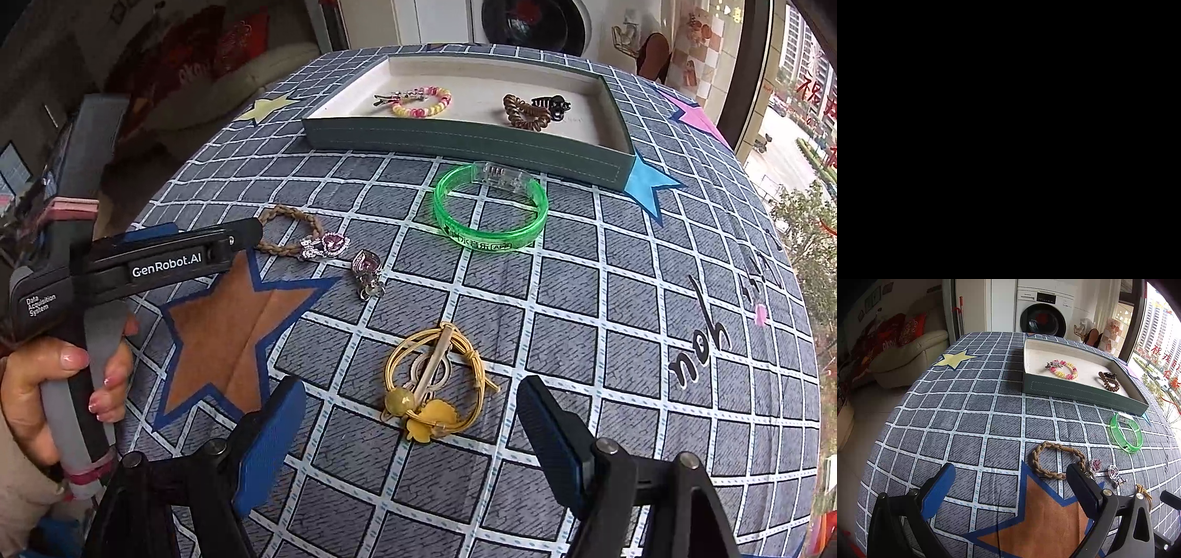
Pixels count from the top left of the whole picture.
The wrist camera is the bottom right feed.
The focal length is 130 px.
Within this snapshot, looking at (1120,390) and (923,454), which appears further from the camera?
(1120,390)

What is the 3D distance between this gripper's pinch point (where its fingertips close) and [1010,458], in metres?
0.008

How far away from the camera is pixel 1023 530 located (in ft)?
0.310

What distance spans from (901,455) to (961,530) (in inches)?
4.80

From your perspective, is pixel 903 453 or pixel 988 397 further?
pixel 988 397

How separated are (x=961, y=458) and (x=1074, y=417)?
0.529ft

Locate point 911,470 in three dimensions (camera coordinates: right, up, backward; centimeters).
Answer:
(-12.0, -5.4, -12.1)

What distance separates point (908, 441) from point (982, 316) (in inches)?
46.32

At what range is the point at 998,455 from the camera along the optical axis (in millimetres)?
141

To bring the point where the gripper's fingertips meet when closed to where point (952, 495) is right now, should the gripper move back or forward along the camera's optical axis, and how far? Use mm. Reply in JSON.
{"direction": "back", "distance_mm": 19}

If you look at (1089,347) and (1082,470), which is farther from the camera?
(1089,347)

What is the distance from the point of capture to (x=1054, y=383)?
0.587 feet

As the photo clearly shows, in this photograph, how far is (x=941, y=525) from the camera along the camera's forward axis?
9.0 centimetres

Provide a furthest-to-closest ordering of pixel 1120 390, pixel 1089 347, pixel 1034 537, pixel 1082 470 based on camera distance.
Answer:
pixel 1089 347 > pixel 1120 390 > pixel 1082 470 > pixel 1034 537

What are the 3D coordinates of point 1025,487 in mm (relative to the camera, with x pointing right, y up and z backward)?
(15, -61, -121)

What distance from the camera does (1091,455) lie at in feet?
0.465

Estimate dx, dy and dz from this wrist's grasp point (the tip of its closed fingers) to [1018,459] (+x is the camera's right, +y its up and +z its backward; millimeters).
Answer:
(10, -2, -8)

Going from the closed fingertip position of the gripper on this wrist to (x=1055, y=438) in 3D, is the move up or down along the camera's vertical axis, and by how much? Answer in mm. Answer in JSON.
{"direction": "up", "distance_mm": 19}

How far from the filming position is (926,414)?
173 millimetres

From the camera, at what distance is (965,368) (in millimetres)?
251

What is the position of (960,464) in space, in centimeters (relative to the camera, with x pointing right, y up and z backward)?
(-5.4, -4.2, -13.2)

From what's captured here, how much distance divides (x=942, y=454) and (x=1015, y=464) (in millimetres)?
84

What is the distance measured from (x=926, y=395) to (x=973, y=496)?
192 millimetres

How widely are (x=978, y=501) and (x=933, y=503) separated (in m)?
0.055

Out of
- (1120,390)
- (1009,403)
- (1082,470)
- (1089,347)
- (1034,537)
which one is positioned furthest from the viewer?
(1089,347)

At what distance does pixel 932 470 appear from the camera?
0.125 metres

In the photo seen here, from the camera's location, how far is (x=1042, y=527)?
9.5 centimetres
